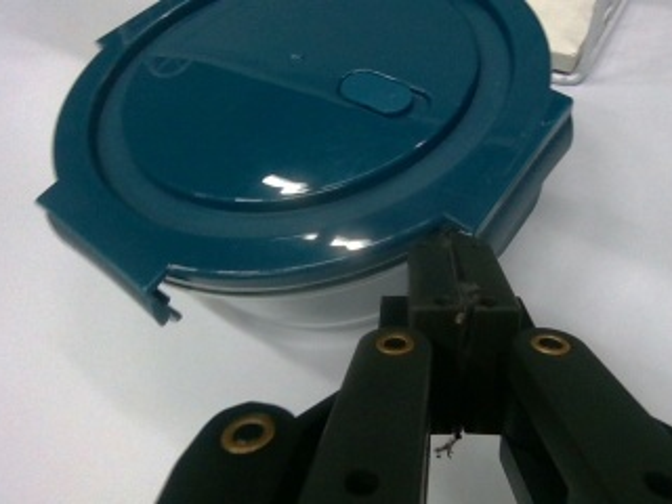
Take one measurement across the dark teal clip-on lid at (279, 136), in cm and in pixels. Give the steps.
Real size: about 14.7 cm
Endpoints: (54, 184), (549, 79)
Size in the image = sqrt((549 - 54)^2 + (184 - 79)^2) = 506 px
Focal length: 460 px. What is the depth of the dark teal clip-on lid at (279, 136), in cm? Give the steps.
Distance = focal length * real size / size in the image = 460 * 14.7 / 506 = 13.4 cm
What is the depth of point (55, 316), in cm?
17.9
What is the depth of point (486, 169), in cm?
10.7
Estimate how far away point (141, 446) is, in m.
0.148
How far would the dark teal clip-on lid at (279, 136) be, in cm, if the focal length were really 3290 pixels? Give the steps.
Distance = focal length * real size / size in the image = 3290 * 14.7 / 506 = 95.6 cm
